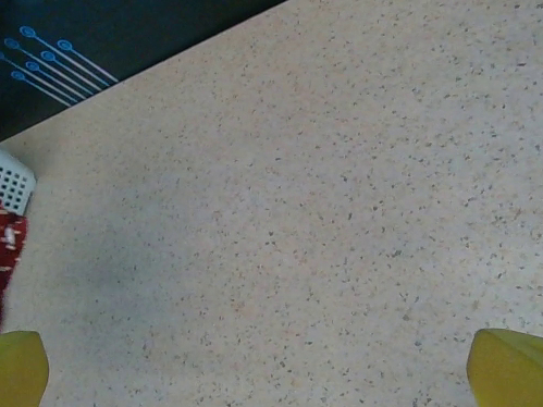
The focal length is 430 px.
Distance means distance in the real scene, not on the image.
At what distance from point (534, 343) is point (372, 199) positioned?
0.813ft

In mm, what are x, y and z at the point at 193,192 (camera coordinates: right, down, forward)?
(-81, -12, 435)

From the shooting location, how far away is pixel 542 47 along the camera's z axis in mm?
297

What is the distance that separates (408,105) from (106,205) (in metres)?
0.361

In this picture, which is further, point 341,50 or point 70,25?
point 70,25

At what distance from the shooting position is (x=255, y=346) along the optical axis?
1.131 ft

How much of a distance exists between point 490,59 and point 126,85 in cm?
44.0

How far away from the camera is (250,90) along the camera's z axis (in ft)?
1.429

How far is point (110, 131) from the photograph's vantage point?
0.553 meters

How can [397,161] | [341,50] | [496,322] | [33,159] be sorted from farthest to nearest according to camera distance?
[33,159] → [341,50] → [397,161] → [496,322]

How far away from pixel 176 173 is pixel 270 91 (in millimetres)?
133

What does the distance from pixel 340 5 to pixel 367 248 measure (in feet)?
0.783

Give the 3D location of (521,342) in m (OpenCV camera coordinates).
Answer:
(0.048, 0.026, 0.084)

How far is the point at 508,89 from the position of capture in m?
0.300

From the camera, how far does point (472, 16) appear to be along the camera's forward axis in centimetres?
33.1

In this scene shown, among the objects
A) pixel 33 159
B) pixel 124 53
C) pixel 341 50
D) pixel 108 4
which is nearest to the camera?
pixel 341 50

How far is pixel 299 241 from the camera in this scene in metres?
0.352

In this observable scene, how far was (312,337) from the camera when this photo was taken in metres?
0.321

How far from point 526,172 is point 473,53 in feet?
0.333

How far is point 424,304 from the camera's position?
0.945 ft

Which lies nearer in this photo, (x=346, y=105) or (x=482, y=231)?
(x=482, y=231)

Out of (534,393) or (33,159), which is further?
(33,159)

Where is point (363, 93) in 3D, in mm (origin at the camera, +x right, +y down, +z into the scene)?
(78, -94, 362)
